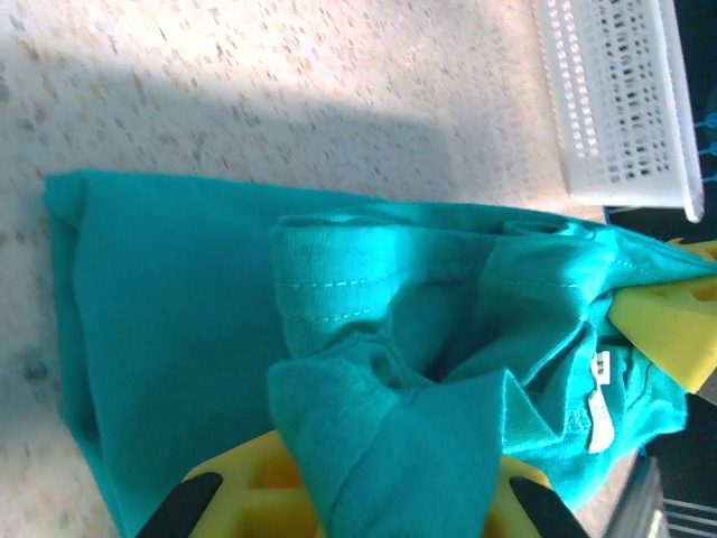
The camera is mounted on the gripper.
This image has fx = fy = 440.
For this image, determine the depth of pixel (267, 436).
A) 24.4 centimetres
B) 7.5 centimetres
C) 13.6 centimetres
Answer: B) 7.5 centimetres
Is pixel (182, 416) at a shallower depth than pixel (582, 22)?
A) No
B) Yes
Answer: B) Yes
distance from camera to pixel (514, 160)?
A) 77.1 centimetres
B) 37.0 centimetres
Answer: B) 37.0 centimetres
